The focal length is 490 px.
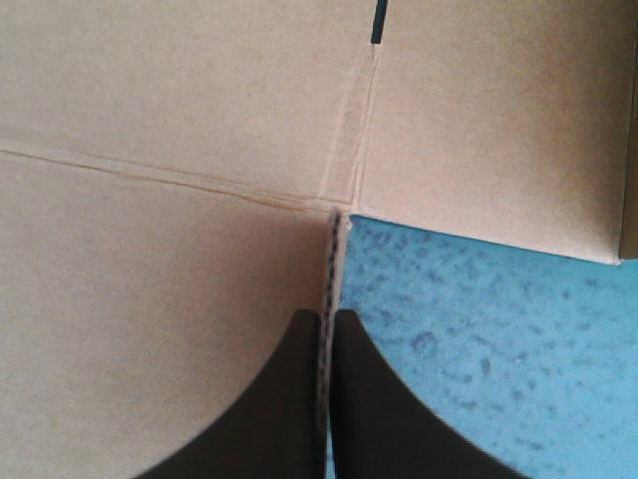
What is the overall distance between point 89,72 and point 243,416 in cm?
13.0

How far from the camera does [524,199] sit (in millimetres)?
182

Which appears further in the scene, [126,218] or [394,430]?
[126,218]

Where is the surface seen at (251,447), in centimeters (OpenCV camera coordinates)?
(-0.9, 3.1, 6.6)

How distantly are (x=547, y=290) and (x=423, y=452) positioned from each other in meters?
0.144

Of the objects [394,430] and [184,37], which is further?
[184,37]

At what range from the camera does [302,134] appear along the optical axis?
172mm

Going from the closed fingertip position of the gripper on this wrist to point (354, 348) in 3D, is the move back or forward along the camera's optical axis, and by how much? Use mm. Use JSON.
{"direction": "back", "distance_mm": 25}

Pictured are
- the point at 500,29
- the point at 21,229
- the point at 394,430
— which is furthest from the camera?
the point at 500,29

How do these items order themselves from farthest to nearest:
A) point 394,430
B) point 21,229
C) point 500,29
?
point 500,29 > point 21,229 > point 394,430

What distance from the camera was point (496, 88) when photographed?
182 millimetres

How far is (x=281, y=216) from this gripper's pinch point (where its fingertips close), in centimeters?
5.8

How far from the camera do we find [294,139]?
0.562 ft

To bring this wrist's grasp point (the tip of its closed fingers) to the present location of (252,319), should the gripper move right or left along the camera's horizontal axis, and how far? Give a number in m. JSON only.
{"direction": "left", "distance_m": 0.023}

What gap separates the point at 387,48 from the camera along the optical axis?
6.99 inches

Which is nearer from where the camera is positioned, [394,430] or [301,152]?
[394,430]

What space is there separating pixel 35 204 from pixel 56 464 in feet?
0.264

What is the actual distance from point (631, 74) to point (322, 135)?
12.3 cm

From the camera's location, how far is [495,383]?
18.3cm

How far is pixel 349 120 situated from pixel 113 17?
85 mm

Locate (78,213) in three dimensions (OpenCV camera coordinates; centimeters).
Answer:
(-7.6, -0.1, 15.8)

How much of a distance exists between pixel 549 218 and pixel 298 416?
0.470ft

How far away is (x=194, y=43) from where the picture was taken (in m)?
0.167

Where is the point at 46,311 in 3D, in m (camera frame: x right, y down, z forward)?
(-0.084, 0.030, 0.154)

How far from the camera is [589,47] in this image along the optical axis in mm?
189

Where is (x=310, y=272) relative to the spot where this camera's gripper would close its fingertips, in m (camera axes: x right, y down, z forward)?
(-0.004, -0.013, 0.046)

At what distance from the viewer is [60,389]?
154 millimetres
